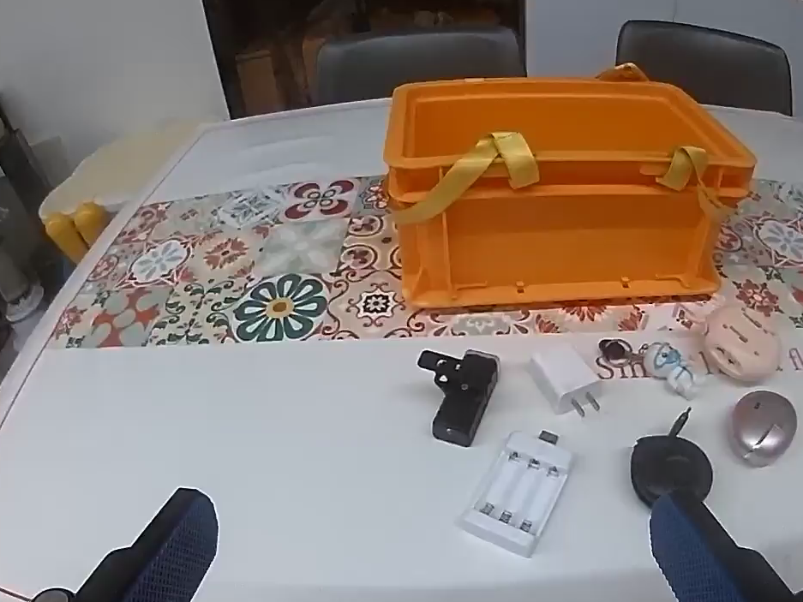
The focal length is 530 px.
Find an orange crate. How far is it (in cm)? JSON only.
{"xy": [599, 227], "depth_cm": 40.1}
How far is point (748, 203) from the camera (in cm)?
56.1
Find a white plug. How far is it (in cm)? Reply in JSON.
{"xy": [566, 378], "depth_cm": 36.6}
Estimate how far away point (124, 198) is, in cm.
124.7
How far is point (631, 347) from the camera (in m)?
0.401
